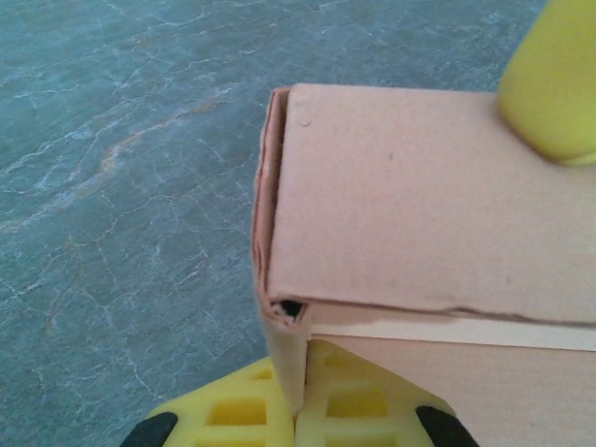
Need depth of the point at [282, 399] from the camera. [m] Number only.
0.068
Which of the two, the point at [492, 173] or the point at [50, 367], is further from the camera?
point at [50, 367]
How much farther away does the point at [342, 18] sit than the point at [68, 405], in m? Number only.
0.176
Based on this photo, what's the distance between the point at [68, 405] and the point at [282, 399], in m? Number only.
0.094
